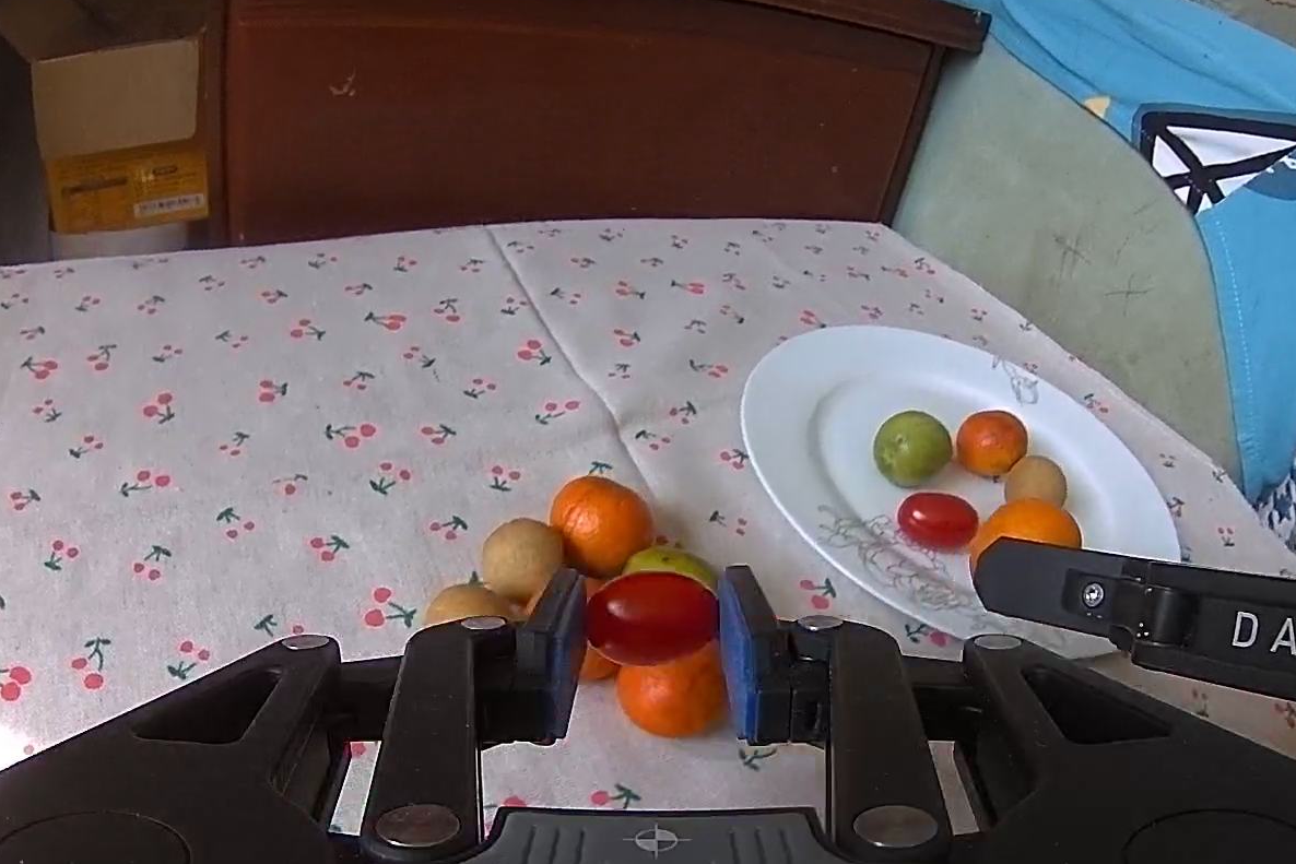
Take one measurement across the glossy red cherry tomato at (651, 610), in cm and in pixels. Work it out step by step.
Real span ≈ 1.6 cm
Edges: (651, 572), (651, 664)
Span in the image = 664 - 572 = 92 px
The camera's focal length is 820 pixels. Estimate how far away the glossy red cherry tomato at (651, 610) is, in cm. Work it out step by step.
Distance = focal length * real span / span in the image = 820 * 1.6 / 92 = 14.3 cm
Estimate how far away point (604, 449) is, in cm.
30.0
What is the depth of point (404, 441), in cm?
28.3
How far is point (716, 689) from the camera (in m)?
0.203
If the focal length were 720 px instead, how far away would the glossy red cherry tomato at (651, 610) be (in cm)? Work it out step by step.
Distance = focal length * real span / span in the image = 720 * 1.6 / 92 = 12.5 cm
